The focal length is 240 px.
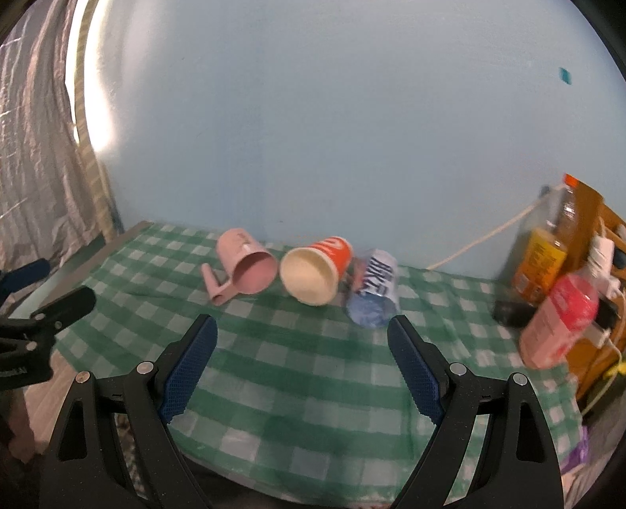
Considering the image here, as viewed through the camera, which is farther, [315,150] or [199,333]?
[315,150]

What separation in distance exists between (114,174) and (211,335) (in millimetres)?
708

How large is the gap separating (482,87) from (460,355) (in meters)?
0.41

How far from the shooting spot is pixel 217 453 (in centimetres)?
16.4

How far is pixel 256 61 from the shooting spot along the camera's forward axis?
0.31 m

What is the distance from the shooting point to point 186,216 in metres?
0.52

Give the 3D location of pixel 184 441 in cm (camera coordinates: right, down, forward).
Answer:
(-12.7, 18.9, 16.7)

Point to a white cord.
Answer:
[479, 241]

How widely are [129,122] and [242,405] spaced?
25.36 inches

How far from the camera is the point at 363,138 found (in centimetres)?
35.5

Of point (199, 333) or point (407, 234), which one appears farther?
point (407, 234)

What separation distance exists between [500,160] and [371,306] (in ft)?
1.10

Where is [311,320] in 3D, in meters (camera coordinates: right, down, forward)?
(-0.002, 0.091, 0.331)

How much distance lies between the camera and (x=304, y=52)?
11.49 inches

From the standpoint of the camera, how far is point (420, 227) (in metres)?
0.41

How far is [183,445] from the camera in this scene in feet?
0.53

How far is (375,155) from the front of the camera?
1.200 feet

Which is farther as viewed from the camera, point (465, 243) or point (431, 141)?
point (465, 243)
